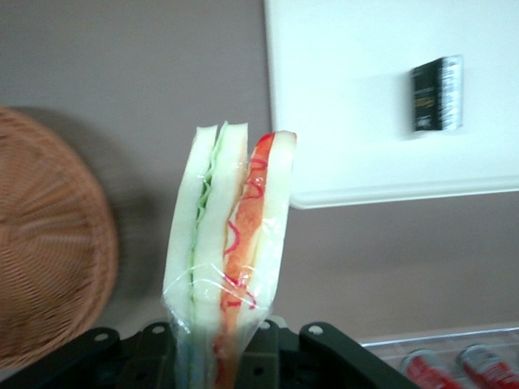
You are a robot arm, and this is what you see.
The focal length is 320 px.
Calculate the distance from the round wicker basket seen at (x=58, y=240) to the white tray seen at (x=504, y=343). ~61.1 cm
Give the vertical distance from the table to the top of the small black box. ~6.7 cm
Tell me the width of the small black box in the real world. ~5.1 cm
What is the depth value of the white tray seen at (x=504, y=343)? ~44.4 cm
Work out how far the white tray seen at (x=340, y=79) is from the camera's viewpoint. ~36.1 cm
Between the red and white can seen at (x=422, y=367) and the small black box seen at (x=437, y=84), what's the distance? ~36.0 cm
